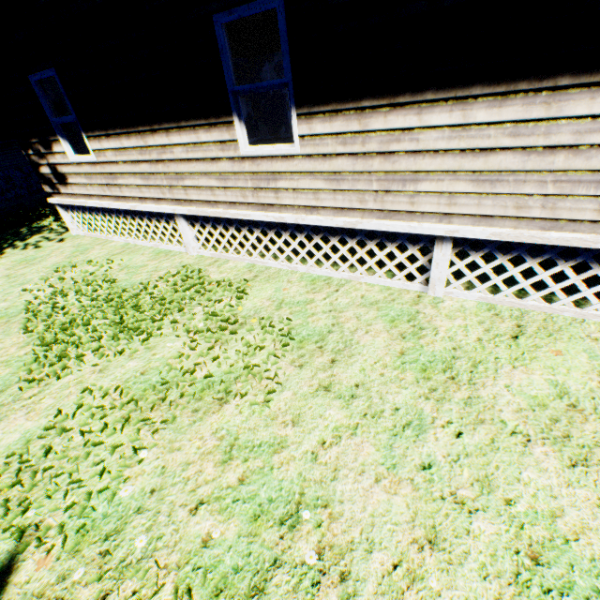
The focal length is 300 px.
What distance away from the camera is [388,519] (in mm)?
2205

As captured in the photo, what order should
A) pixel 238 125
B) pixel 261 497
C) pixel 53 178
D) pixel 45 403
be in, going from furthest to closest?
pixel 53 178
pixel 238 125
pixel 45 403
pixel 261 497

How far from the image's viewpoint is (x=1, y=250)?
8453 mm

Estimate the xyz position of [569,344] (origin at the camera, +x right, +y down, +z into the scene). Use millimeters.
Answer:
(3009, 497, 3350)

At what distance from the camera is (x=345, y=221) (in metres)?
4.28

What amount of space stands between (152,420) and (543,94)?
4.89 m

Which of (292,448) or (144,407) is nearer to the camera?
(292,448)

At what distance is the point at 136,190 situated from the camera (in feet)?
20.8

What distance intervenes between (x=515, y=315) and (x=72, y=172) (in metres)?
9.36

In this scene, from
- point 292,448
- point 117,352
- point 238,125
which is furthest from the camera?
point 238,125

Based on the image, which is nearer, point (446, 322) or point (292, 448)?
point (292, 448)

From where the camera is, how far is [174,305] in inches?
193

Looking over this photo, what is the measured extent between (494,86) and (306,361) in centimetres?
339

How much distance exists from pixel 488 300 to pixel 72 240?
33.3 feet

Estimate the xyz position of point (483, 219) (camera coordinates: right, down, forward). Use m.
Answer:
(2.16, -0.94, 3.53)

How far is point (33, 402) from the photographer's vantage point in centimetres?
357

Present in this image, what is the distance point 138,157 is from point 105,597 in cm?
631

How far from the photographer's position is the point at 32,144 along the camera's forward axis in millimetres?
7316

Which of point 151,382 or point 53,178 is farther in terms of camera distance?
point 53,178

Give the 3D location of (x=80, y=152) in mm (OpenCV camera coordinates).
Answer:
(-6303, -4234, 8602)

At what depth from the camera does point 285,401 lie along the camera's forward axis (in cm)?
316

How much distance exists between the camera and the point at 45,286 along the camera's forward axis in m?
6.19

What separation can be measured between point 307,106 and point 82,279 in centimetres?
561
